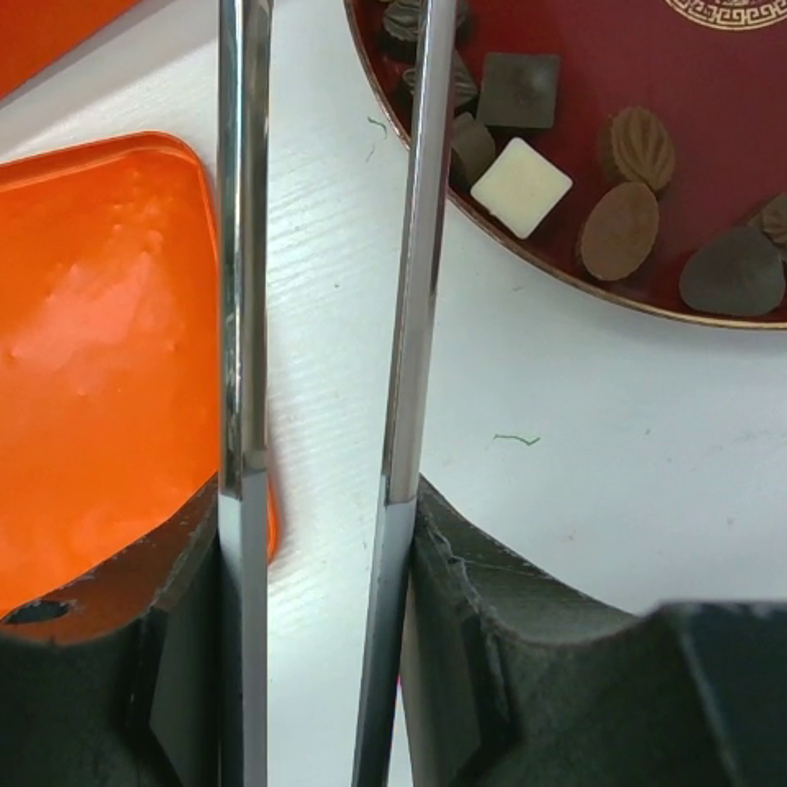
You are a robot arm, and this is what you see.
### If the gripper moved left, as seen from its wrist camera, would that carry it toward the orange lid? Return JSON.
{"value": "yes"}

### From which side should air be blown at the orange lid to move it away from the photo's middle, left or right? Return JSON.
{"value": "right"}

